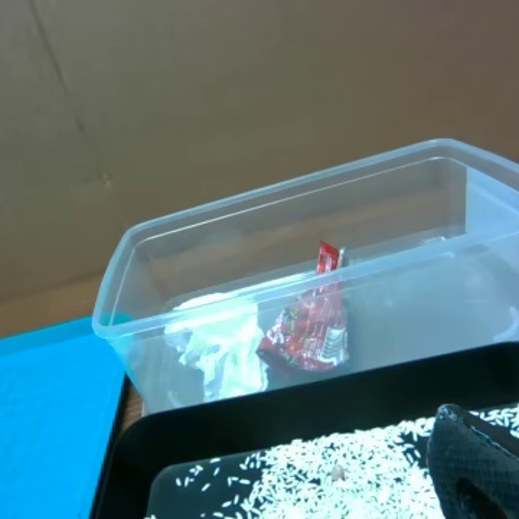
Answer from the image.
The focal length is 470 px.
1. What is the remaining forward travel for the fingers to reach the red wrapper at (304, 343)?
about 18.6cm
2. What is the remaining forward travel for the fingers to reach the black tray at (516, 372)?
about 15.2cm
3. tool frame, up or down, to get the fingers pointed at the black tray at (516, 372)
down
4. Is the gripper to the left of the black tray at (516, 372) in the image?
yes
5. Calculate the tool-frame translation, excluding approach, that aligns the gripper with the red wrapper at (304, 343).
right: 6.6cm, then down: 10.9cm
